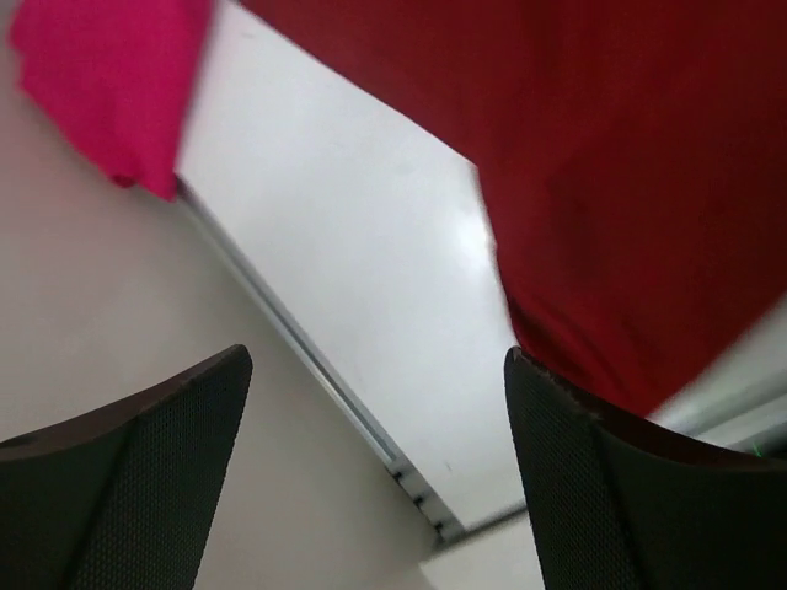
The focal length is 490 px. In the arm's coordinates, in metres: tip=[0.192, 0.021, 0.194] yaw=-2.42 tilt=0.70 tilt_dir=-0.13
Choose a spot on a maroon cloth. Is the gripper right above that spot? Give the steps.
Maroon cloth: pixel (621, 123)
Going straight down, the gripper lands at: (531, 231)
Gap right in the picture ≈ 0.042 m
Gap up in the picture ≈ 0.064 m
Picture right, in the arm's axes = (cos(yaw), sin(yaw)) = (cos(-2.42), sin(-2.42)) = (-0.751, -0.661)
Picture up, in the arm's axes = (-sin(yaw), cos(yaw)) = (0.661, -0.751)
Move = gap right * picture right + gap up * picture up = 0.042 * (-0.751, -0.661) + 0.064 * (0.661, -0.751) = (0.011, -0.076) m
Target = tip + move = (0.192, 0.021) + (0.011, -0.076) = (0.203, -0.055) m
Distance to move = sqrt(0.011^2 + (-0.076)^2) = 0.077 m
Lined up (within 0.02 m)? 0.077 >= 0.02, so no
